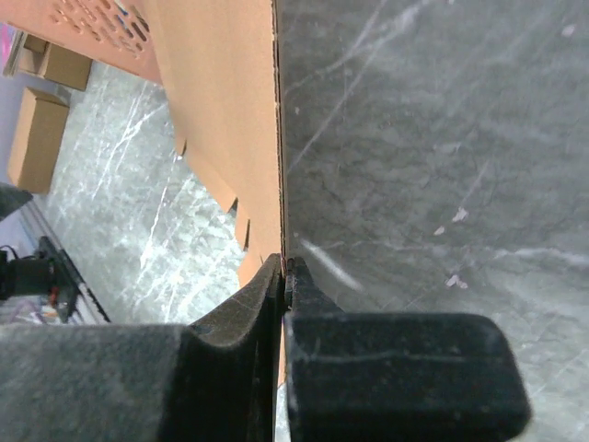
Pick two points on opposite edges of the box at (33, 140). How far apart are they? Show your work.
True size ≈ 9.0 cm
Endpoints: (15, 136), (59, 146)
Apparent size = sqrt((59 - 15)^2 + (146 - 136)^2) = 45 px
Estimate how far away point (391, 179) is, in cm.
25.5
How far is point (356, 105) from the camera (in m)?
0.28
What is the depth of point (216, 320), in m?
0.08
